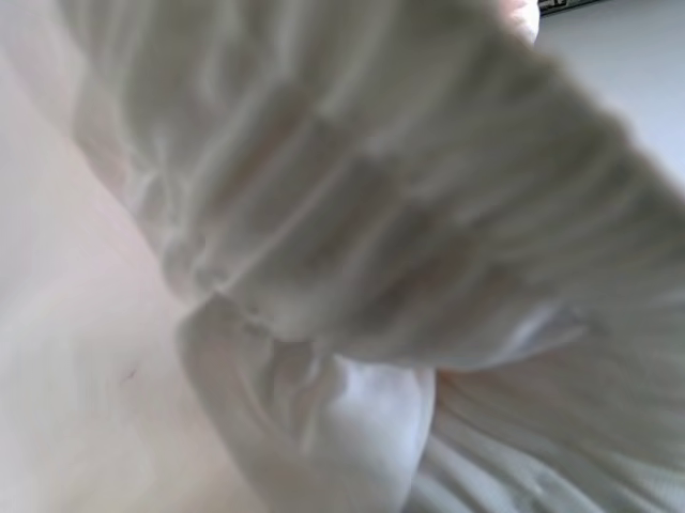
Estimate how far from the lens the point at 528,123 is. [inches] 4.2in
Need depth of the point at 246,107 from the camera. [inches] 4.3in
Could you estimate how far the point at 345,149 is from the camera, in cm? 11.1cm
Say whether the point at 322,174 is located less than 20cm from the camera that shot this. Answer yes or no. yes
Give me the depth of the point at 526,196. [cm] 11.3cm
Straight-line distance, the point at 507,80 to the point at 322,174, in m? 0.051m
